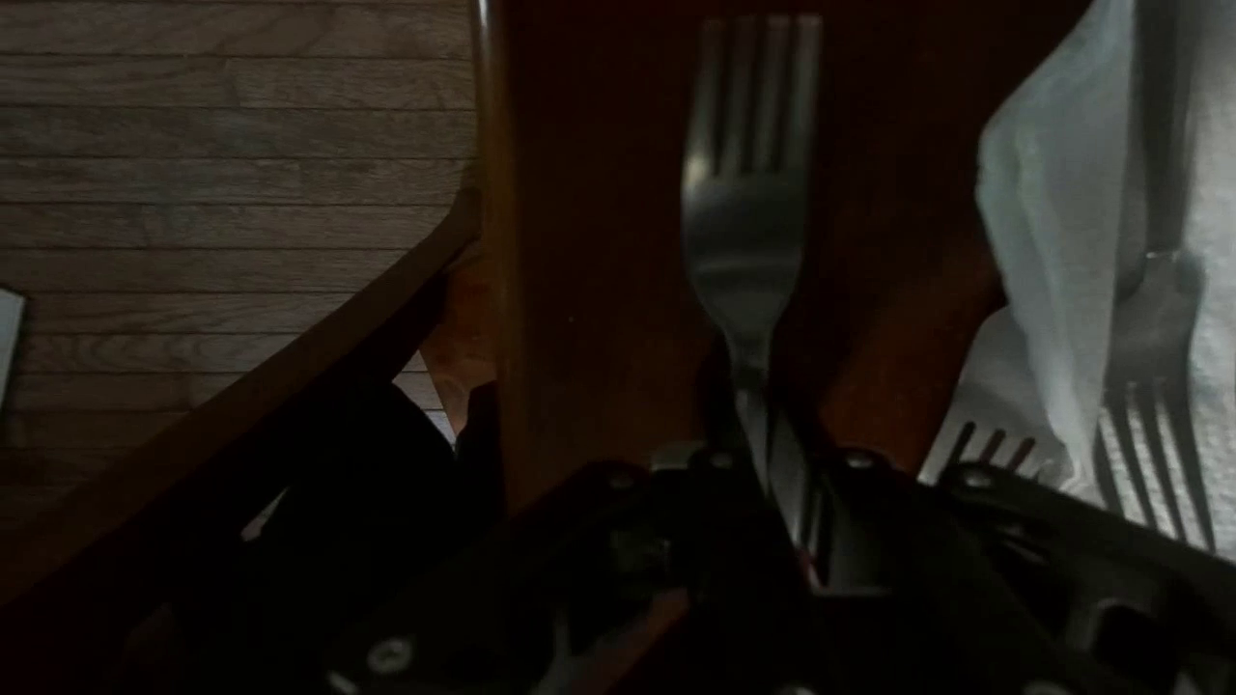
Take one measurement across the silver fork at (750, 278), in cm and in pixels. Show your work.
Actual size ≈ 2.3 cm
Opposite edges: (688, 276), (795, 280)
Size in pixels = √((795 − 688)² + (280 − 276)²) = 107 px
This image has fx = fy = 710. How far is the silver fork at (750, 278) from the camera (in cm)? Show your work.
Distance = focal length × actual size ÷ size in pixels = 710 × 2.3 ÷ 107 = 15.3 cm
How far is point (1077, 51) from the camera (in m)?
0.135
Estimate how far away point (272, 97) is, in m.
0.890
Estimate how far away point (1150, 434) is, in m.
0.169
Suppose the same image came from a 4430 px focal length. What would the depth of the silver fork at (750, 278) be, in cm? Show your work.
Distance = focal length × actual size ÷ size in pixels = 4430 × 2.3 ÷ 107 = 95.2 cm
